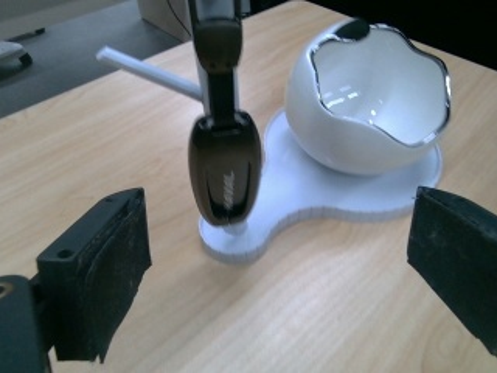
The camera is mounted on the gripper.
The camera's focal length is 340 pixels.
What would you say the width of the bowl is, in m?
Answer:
0.120
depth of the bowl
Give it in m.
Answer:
0.326
